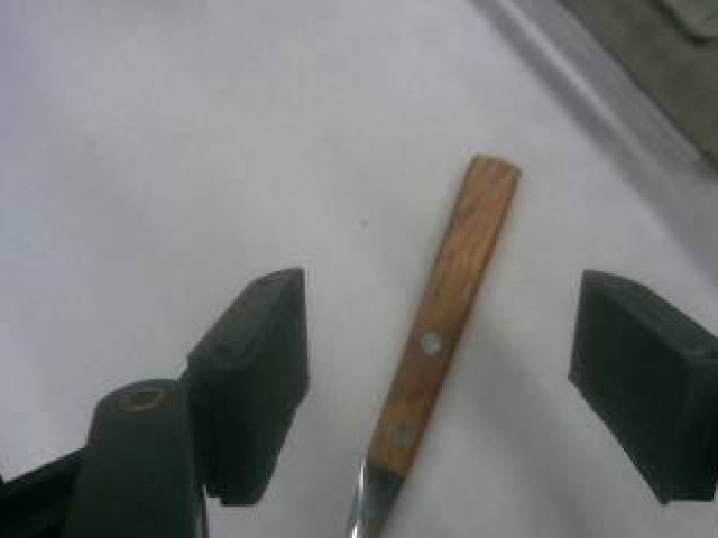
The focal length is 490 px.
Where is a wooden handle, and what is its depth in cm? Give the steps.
Location: (488, 189)
Endpoints: (388, 468), (497, 162)
Apparent span = √((497 − 388)² + (468 − 162)²) = 325 px
Real span ≈ 9.7 cm
Distance = focal length × real span ÷ apparent span = 490 × 9.7 ÷ 325 = 14.6 cm
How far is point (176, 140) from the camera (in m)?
0.175
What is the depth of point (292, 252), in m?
0.163
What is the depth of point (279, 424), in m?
0.081
